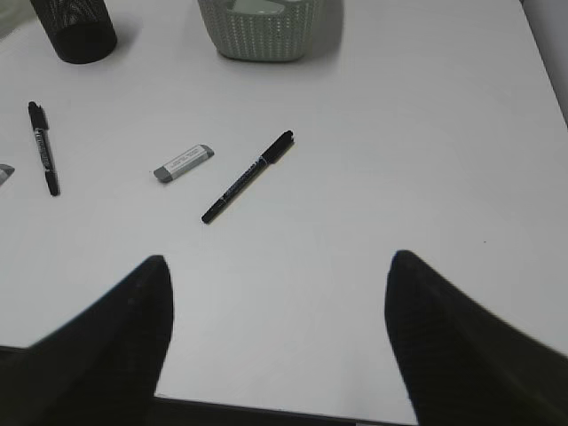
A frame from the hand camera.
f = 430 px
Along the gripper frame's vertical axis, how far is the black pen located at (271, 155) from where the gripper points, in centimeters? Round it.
You'd move 7 centimeters down.
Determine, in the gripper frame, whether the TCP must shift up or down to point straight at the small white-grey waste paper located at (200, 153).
It's down in the gripper's frame.
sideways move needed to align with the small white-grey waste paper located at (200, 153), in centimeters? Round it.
Just about 8 centimeters left.
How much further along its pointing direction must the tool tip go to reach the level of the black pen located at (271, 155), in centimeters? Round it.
I'd say 33 centimeters.
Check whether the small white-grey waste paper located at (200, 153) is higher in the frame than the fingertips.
Yes.
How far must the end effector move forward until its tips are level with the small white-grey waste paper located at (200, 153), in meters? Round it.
0.33 meters in the pointing direction.
